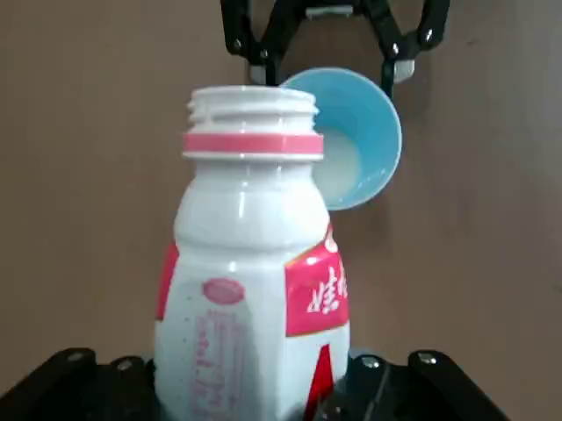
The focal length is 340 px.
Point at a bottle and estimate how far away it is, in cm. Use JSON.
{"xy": [252, 346], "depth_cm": 8.2}
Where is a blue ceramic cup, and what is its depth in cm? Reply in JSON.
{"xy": [357, 122], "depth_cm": 21.5}
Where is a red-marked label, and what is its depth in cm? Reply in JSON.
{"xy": [314, 275], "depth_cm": 8.7}
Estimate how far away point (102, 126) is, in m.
0.262
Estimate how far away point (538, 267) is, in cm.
25.3
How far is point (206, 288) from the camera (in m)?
0.084
